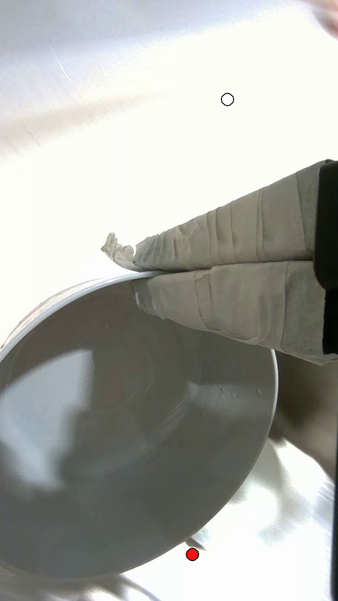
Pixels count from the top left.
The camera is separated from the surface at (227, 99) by 354 mm.
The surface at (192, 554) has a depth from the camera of 343 mm.
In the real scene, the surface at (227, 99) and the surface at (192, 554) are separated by 453 mm, point to point.
